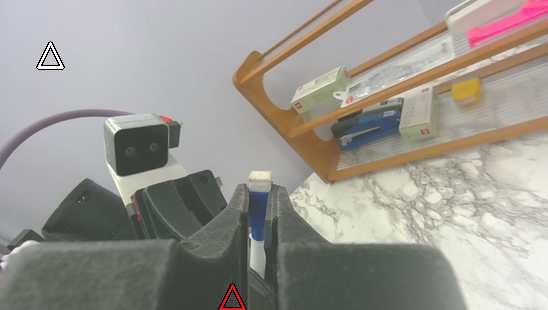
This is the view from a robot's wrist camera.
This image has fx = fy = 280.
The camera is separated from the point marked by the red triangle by 6.0 cm.
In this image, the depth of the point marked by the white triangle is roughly 51.0 cm.
